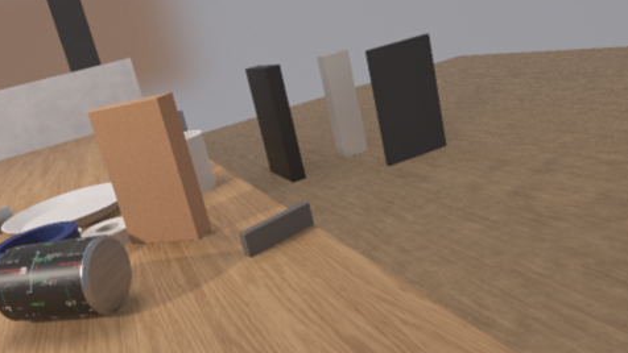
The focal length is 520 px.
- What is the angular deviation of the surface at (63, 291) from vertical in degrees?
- 7°
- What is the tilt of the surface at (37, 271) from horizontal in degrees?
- 51°
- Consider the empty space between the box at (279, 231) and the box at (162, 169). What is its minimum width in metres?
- 0.097 metres
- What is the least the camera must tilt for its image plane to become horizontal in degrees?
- 73°
